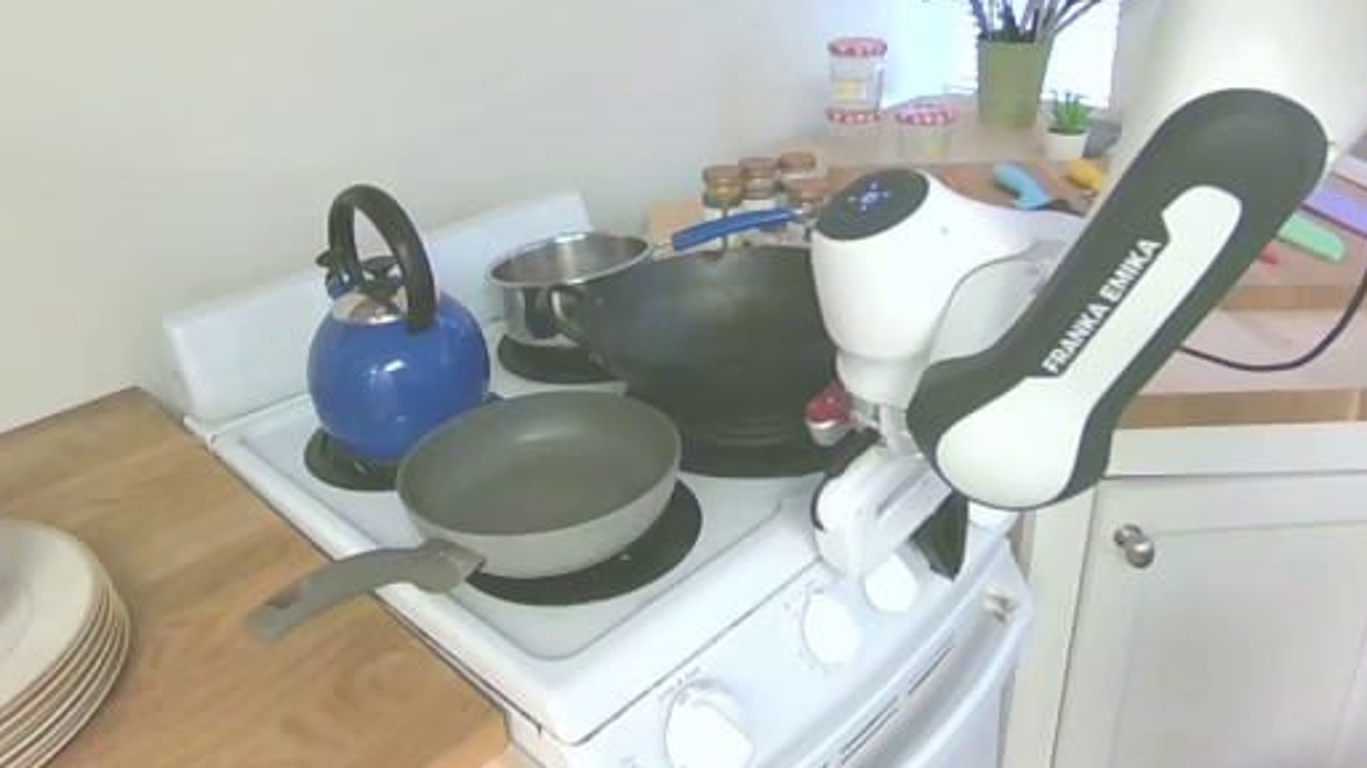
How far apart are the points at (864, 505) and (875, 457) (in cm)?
3.3
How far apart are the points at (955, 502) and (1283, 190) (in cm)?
39.8
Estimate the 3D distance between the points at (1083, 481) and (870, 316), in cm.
14.7
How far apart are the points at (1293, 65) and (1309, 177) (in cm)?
4.3
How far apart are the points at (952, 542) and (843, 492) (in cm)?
15.3
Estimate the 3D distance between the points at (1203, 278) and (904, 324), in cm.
18.9
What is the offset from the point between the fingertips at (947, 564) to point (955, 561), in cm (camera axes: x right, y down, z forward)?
0.0, -0.7, -1.8
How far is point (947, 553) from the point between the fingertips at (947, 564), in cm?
3.5
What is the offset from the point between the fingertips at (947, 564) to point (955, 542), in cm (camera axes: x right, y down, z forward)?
-0.3, -2.3, -2.7
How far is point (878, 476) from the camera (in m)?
0.676
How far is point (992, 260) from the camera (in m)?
0.582
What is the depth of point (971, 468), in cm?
53.0
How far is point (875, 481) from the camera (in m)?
0.675
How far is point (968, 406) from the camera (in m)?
0.517
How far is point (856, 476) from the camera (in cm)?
67.9
